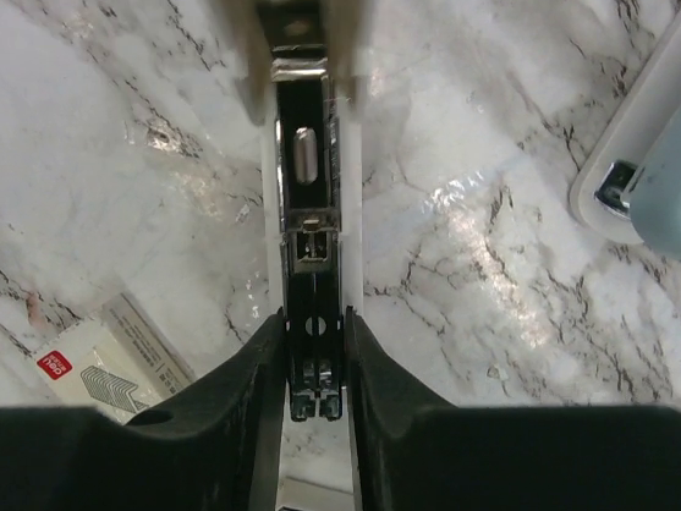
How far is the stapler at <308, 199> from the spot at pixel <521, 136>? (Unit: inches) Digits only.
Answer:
2.8
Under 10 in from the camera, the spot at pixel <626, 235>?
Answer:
yes
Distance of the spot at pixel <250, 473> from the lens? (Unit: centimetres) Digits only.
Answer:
8.6
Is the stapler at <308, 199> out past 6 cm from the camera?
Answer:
yes
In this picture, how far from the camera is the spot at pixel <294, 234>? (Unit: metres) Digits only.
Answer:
0.128
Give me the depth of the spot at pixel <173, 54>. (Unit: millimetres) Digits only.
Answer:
145
